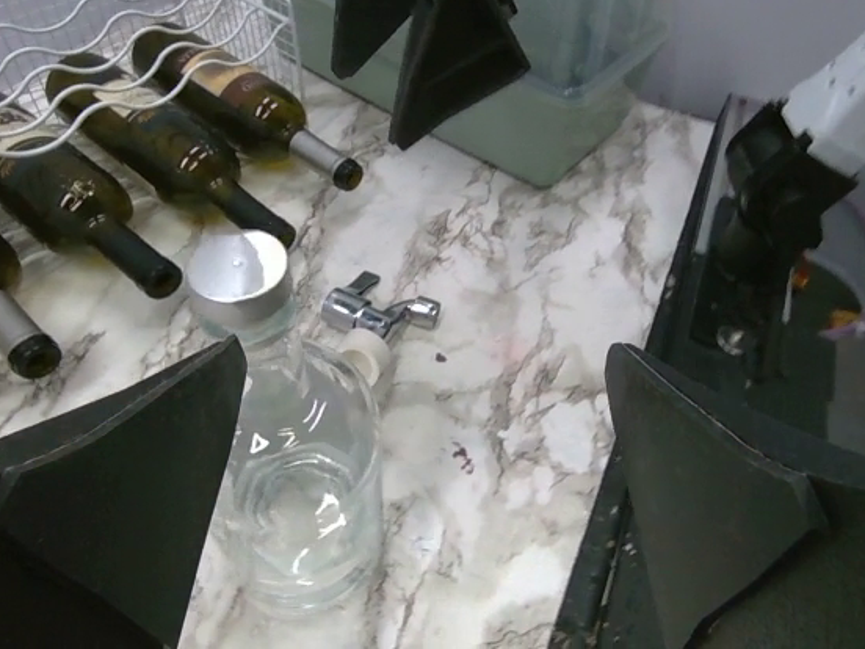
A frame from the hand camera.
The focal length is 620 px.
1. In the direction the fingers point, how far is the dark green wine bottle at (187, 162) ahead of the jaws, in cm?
About 31.6 centimeters.
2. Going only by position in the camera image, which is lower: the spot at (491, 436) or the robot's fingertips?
The spot at (491, 436).
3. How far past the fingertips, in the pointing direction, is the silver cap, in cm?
About 4.2 centimeters.
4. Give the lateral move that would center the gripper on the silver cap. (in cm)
Left by 6.0 centimeters.
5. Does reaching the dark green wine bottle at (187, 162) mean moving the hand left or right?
Left.
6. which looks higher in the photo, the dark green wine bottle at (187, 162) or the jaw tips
The dark green wine bottle at (187, 162).
